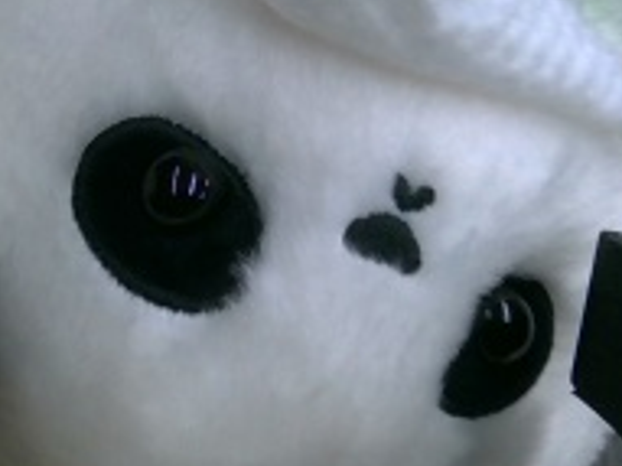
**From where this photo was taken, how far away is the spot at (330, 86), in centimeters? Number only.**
8.8

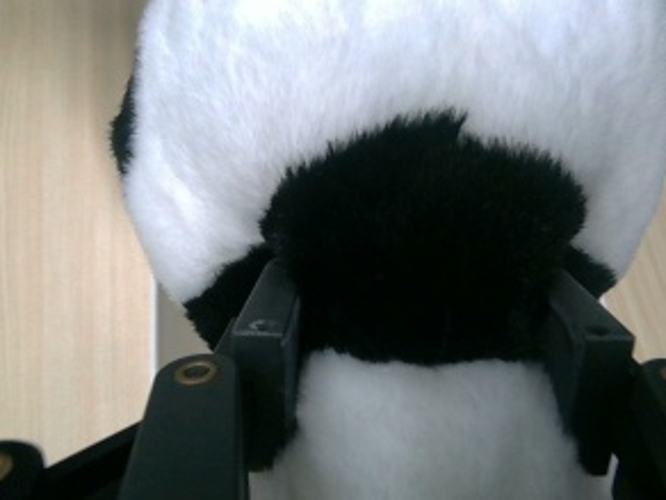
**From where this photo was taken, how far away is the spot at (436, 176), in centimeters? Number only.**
7.7

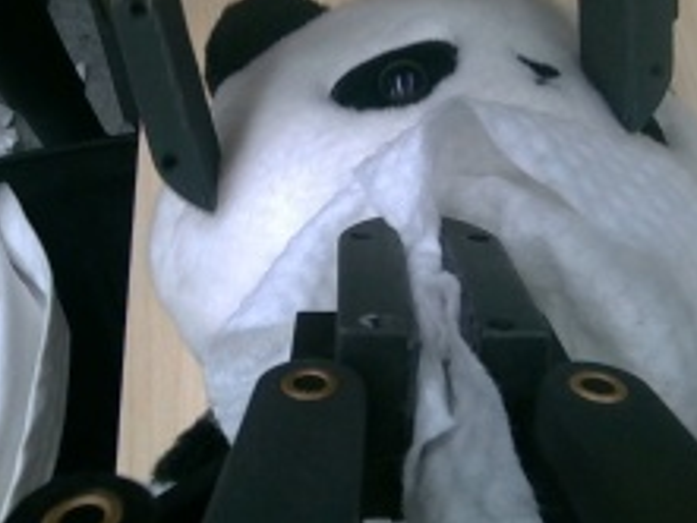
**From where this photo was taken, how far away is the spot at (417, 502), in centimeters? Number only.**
7.3

